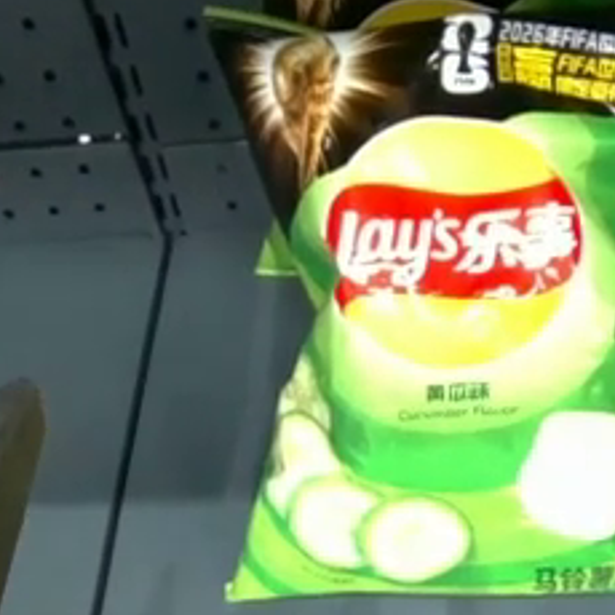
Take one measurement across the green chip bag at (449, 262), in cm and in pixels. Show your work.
Physical span ~ 18.5 cm
Opposite edges: (441, 22), (462, 591)
Span in the image = sqrt((462 - 441)**2 + (591 - 22)**2) = 569 px
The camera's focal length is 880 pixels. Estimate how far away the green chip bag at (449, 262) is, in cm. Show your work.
Depth = focal length * physical span / span in the image = 880 * 18.5 / 569 = 28.6 cm
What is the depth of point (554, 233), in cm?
25.9
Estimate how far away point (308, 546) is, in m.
0.309
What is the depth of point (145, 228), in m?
0.461
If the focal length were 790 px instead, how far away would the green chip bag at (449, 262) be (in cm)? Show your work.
Depth = focal length * physical span / span in the image = 790 * 18.5 / 569 = 25.7 cm
